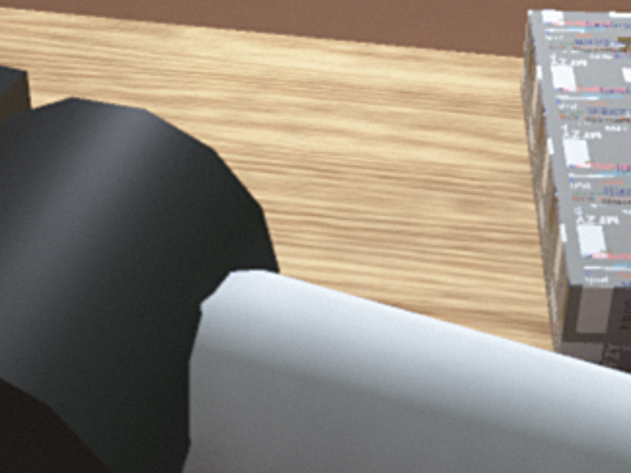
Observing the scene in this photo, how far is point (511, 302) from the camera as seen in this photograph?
0.755m

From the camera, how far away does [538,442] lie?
364 mm

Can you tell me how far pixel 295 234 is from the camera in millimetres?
800

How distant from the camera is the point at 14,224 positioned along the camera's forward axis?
0.333m

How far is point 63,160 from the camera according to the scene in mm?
354

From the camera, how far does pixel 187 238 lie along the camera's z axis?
0.352 metres
